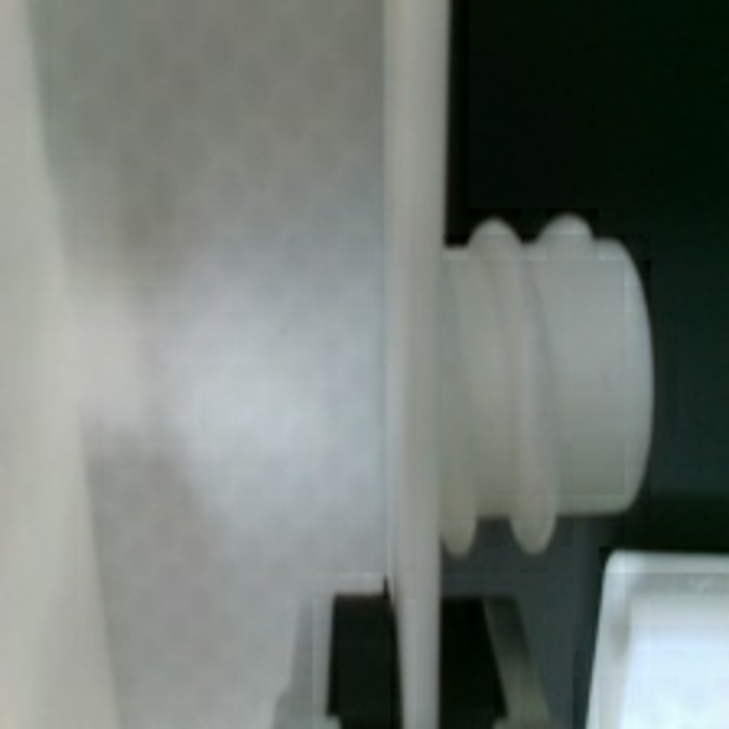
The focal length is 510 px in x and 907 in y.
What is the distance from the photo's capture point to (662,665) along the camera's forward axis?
99mm

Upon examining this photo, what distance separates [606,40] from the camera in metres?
0.087

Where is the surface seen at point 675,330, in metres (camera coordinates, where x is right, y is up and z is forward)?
(0.058, 0.003, 0.098)

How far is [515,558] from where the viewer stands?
4.23 inches

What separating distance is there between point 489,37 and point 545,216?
21 mm

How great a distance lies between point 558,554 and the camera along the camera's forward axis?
10.8cm

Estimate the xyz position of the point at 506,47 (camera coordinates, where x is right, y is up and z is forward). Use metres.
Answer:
(0.023, 0.030, 0.087)

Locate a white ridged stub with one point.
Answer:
(554,375)

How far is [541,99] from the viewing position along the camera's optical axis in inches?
3.51

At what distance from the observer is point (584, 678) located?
114 millimetres

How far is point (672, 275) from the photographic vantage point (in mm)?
96

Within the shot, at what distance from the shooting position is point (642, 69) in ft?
0.291
